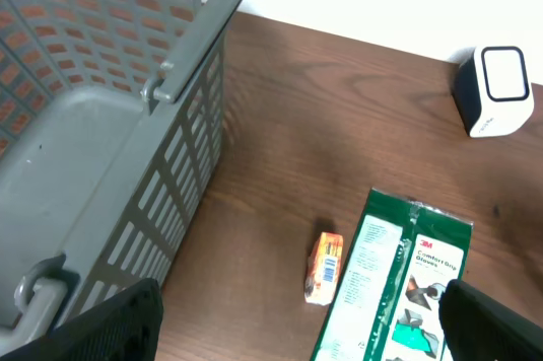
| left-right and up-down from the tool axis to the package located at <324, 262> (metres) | right: 0.030; down: 0.169 |
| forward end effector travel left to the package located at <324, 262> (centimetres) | 21.6 |
